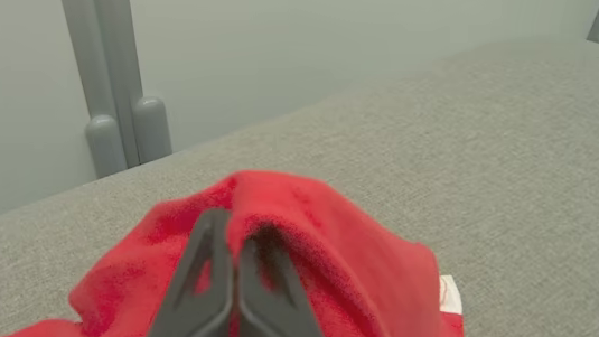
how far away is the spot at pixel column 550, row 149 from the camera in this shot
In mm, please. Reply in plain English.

I'd say 402 mm.

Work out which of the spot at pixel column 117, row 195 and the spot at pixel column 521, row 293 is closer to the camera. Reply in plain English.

The spot at pixel column 521, row 293 is closer.

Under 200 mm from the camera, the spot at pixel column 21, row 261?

No

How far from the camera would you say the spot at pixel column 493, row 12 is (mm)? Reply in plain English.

983 mm from the camera.

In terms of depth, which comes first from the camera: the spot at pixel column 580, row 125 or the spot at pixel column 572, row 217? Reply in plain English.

It looks like the spot at pixel column 572, row 217 is nearer.

